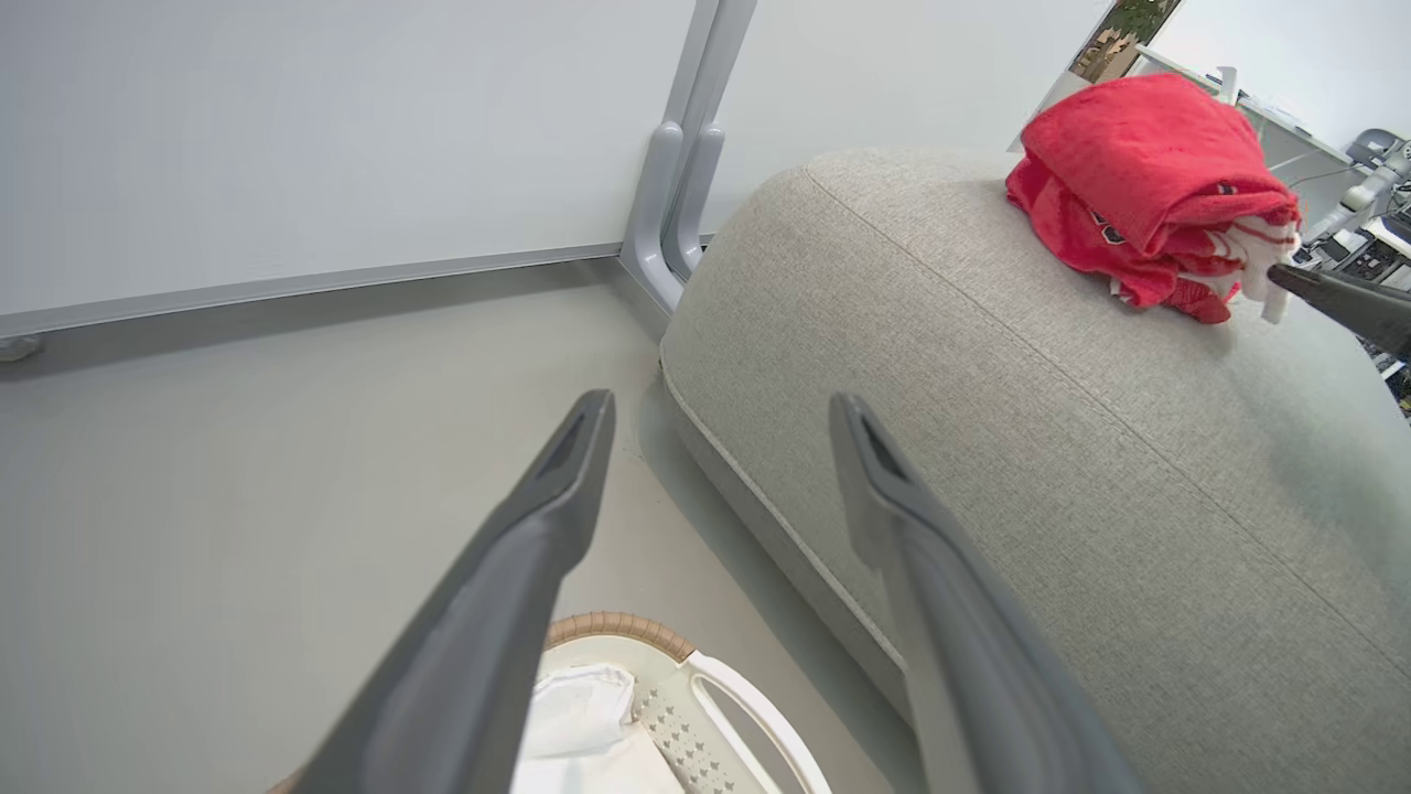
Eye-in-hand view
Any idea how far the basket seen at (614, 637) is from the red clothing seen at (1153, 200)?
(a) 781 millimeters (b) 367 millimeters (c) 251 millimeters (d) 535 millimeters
(b)

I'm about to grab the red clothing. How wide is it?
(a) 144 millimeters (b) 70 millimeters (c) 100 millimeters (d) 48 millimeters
(a)

